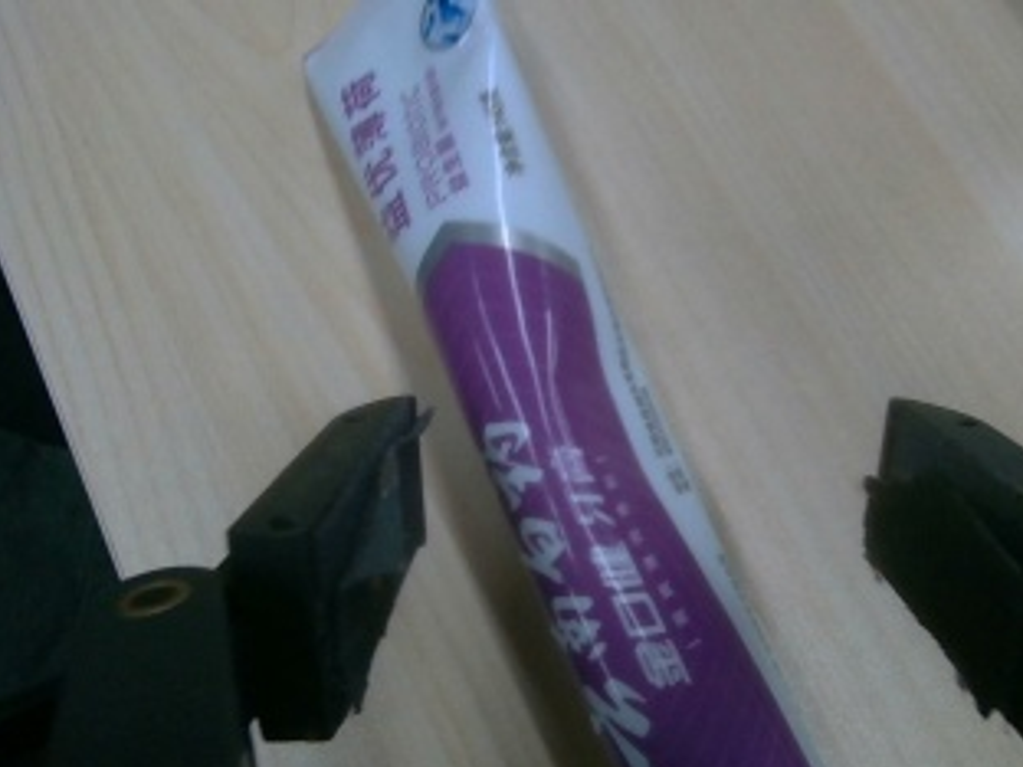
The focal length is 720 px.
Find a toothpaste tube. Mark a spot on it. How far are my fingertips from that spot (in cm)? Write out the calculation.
Where the fingertips would meet: at (638, 434), depth: about 11.2 cm
Toothpaste tube: at (418, 86), depth: about 12.3 cm
Ahead = object depth - fingertip depth = 12.3 - 11.2 = 1.1 cm
Right of the fingertips: about -3.7 cm
Down from the fingertips: about -6.0 cm
Distance = sqrt(ahead^2 + right^2 + down^2) = sqrt(1.1^2 + (-3.7)^2 + (-6.0)^2) = 7.1 cm
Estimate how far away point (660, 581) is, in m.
0.109
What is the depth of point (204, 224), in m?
0.134
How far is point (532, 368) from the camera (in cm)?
11.2
